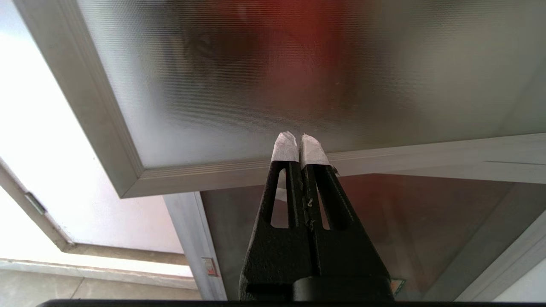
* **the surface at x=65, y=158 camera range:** 77.5 centimeters
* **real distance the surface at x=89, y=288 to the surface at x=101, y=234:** 32.0 centimeters
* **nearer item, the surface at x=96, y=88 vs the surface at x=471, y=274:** the surface at x=96, y=88
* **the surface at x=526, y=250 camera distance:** 46.8 centimeters
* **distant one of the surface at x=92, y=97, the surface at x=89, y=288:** the surface at x=89, y=288
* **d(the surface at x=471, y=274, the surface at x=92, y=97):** 68.2 centimeters
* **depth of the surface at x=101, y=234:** 102.0 centimeters
